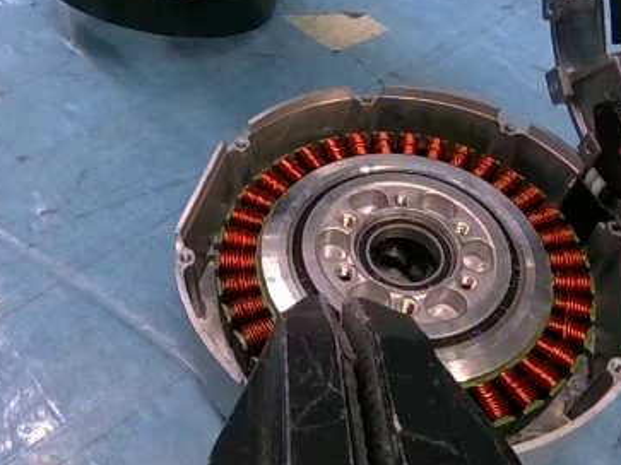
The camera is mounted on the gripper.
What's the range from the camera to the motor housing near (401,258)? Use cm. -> 15.5 centimetres
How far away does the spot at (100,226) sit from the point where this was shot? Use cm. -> 17.9 centimetres
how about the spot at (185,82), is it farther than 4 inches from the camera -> yes
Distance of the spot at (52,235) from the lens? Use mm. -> 176 millimetres
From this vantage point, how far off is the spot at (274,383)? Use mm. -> 74 millimetres
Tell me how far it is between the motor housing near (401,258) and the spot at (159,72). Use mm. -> 115 millimetres
